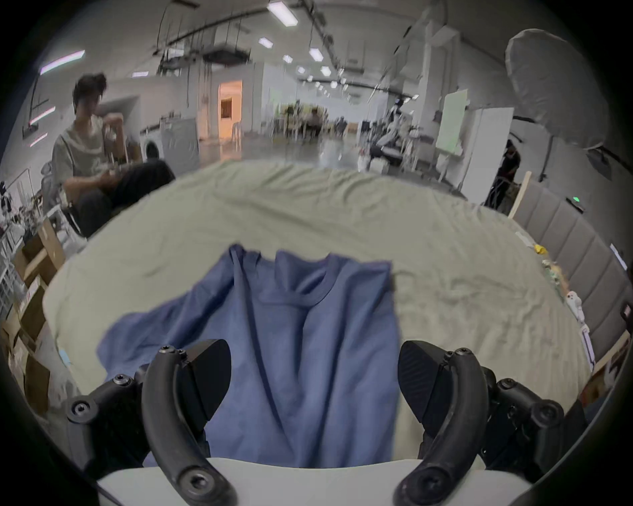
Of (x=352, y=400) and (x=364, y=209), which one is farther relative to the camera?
(x=364, y=209)

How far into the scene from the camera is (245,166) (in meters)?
0.758

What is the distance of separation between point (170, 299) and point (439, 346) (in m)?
0.405

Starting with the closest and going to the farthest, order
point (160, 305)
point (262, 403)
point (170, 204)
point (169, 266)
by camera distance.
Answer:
point (262, 403)
point (160, 305)
point (169, 266)
point (170, 204)

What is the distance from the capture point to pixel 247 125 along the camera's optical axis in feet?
17.798

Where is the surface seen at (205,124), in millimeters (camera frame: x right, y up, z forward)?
(-3943, 4594, 4968)

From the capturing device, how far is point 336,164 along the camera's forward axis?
2902 mm

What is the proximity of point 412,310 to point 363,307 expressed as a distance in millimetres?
88

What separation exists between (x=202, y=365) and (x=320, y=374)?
158 millimetres

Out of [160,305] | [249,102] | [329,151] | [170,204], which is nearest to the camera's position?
[160,305]

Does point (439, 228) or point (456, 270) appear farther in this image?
point (439, 228)

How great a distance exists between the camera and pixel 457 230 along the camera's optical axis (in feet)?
1.684

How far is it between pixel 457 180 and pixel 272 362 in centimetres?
419.2

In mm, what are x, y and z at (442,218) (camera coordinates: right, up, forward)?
(438, 119, 560)

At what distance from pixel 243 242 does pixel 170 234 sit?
0.186 m

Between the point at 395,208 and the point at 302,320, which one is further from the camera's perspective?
the point at 395,208

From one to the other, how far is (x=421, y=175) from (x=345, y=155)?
5.370ft

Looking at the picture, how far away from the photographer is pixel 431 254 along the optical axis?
0.387 metres

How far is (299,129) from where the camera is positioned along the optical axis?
4817 mm

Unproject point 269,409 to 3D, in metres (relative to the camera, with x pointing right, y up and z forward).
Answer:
(-0.049, -0.162, 0.148)

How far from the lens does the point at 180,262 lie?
0.287 meters

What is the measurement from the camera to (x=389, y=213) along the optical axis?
51.8cm

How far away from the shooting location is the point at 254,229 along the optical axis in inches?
14.98
